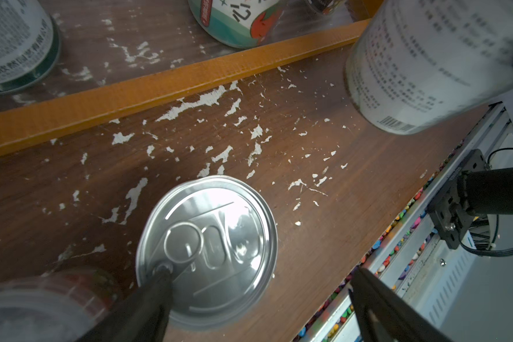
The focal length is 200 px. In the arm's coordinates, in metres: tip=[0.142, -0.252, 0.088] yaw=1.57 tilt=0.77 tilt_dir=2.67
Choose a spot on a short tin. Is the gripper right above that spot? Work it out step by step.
Short tin: at (207, 252)
Where the gripper would land: (248, 269)
Gap right in the image ≈ -0.022 m
Gap up in the image ≈ 0.010 m
Image right, in the arm's axes = (cos(yaw), sin(yaw)) = (cos(1.57), sin(1.57)) = (0.001, 1.000)
Image up, in the arm's axes = (-sin(yaw), cos(yaw)) = (-1.000, 0.001)
Move = gap right × image right + gap up × image up = -0.022 × (0.001, 1.000) + 0.010 × (-1.000, 0.001) = (-0.010, -0.022) m
New position = tip + move = (0.142, -0.252) + (-0.010, -0.022) = (0.132, -0.274) m
Length of the move = √((-0.010)² + (-0.022)²) = 0.024 m
Lined up (within 0.02 m)? 0.024 ≥ 0.02, so no
